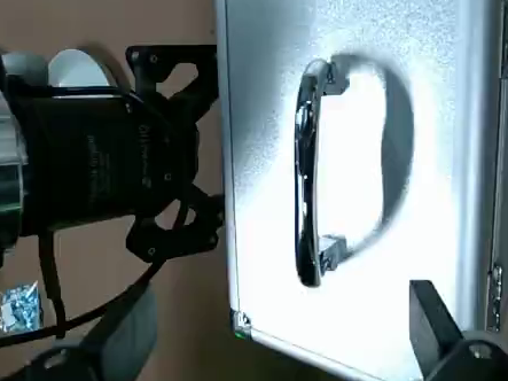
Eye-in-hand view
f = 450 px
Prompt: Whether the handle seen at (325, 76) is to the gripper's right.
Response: Yes

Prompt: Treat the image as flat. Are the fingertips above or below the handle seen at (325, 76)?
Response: In the image, the fingertips are below the handle seen at (325, 76).

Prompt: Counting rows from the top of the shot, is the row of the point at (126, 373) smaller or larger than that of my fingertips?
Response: The row number is larger for the point at (126, 373).

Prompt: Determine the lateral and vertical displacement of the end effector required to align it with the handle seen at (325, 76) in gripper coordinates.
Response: In the end effector's frame, pointing the fingers straight at the handle seen at (325, 76) calls for a shift of 1.5 centimetres right and 7.3 centimetres up.

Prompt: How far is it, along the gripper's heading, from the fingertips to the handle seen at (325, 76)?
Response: Moving straight along its axis, the tool tip reaches the level of the handle seen at (325, 76) after 6.0 centimetres.

